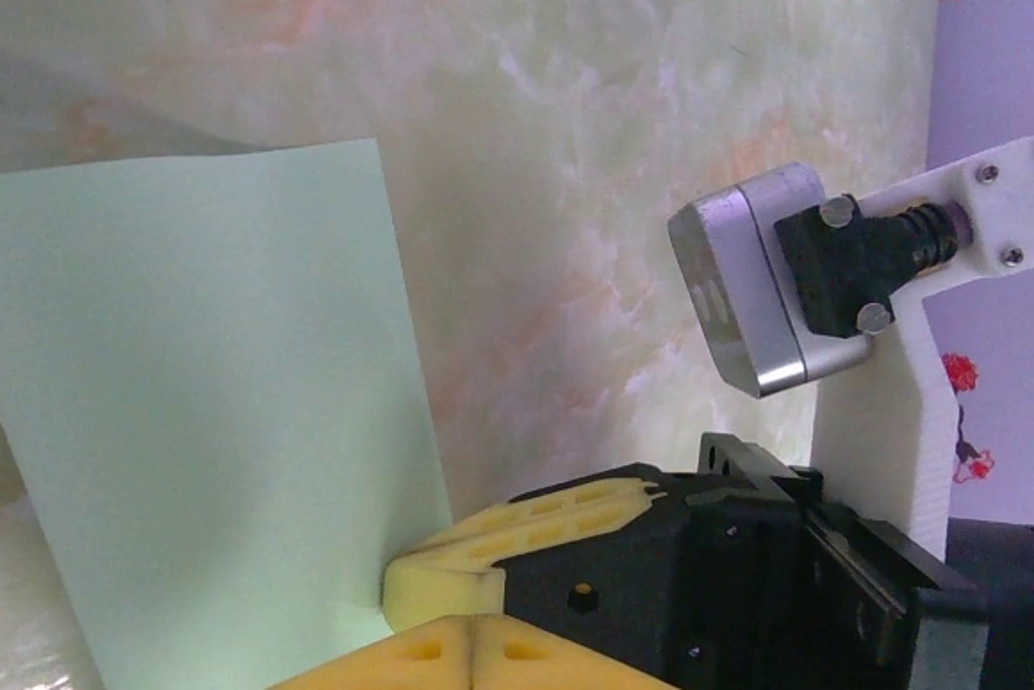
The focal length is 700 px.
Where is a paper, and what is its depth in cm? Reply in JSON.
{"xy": [188, 327], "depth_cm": 12.6}
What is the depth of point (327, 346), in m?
0.148
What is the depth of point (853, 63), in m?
0.364
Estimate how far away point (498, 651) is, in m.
0.079
